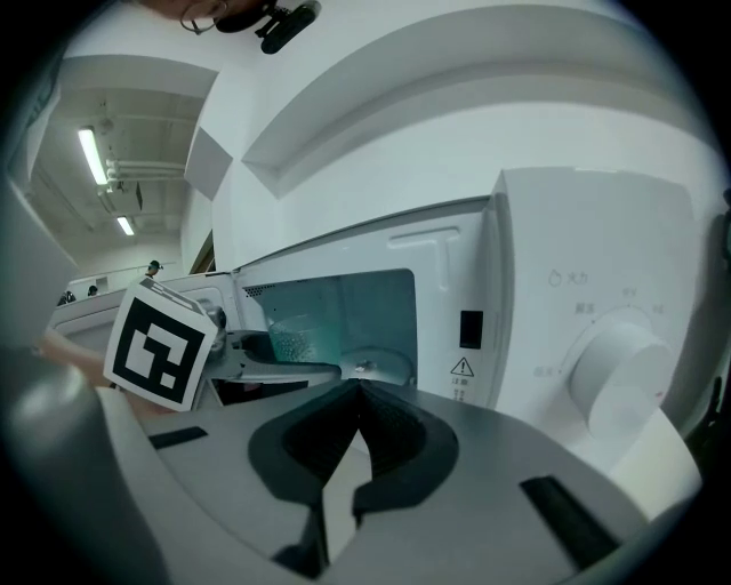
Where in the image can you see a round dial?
(623, 367)

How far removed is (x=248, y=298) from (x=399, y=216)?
0.940ft

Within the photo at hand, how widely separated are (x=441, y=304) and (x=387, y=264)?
0.127 feet

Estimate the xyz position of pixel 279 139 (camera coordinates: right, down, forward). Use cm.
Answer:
(-29.8, -52.7, 44.6)

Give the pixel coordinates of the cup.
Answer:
(287, 337)

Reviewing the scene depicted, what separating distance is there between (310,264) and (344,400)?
10.5 centimetres

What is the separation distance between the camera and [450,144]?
0.287 metres

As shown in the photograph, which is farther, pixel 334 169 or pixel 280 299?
pixel 334 169

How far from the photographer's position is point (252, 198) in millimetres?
547

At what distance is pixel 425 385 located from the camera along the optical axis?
4.10 inches

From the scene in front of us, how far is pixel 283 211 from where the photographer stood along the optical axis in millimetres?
615

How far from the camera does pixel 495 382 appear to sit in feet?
0.201

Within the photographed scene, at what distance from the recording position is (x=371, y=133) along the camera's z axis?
1.217ft

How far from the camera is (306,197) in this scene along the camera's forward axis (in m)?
0.534

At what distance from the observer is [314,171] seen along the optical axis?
49.7 centimetres

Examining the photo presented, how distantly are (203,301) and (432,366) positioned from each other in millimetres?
319

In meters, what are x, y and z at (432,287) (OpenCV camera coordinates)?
(0.037, -0.003, 0.091)

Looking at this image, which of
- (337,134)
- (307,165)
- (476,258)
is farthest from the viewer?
(307,165)

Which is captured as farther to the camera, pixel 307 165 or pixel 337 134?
pixel 307 165
